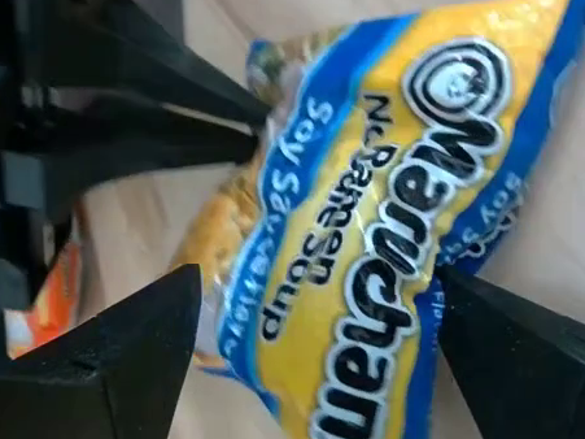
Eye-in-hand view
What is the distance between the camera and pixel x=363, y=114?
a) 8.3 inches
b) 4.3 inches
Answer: b) 4.3 inches
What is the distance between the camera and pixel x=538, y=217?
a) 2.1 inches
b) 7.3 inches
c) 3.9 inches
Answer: c) 3.9 inches
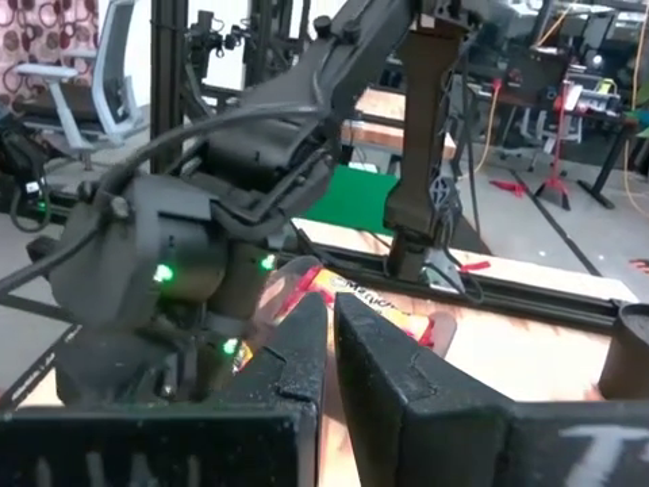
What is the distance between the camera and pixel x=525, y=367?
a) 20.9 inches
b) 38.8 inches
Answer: a) 20.9 inches
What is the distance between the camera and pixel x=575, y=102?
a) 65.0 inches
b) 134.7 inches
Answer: b) 134.7 inches
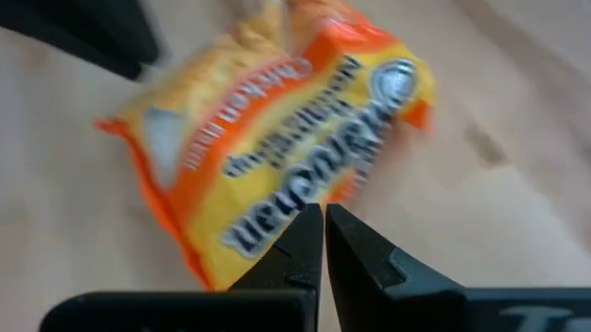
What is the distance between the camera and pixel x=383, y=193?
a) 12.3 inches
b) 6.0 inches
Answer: b) 6.0 inches
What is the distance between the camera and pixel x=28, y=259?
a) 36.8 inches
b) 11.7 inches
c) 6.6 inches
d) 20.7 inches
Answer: c) 6.6 inches
